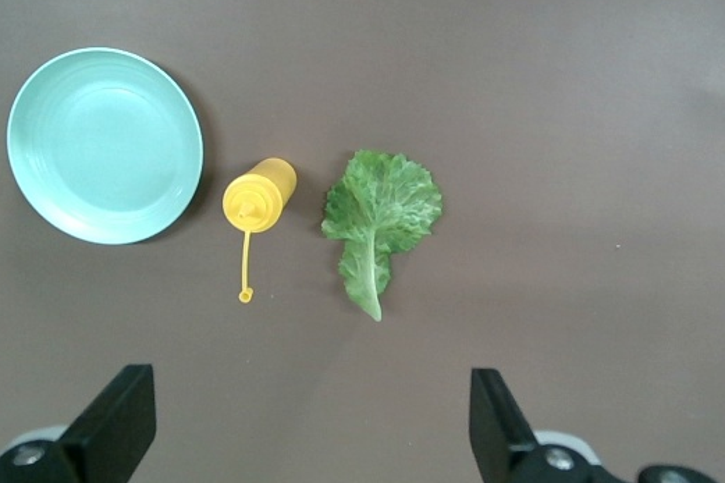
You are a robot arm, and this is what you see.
Operator: If the wrist camera rolled 180 degrees about its lens axis, on which side of the yellow squeeze bottle at (255, 199) would the green lettuce leaf appear, left or right?
Robot: left
Operator: Which sideways direction, right or left, would not bring the gripper nearer to the green lettuce leaf as the camera sees it?
Robot: left
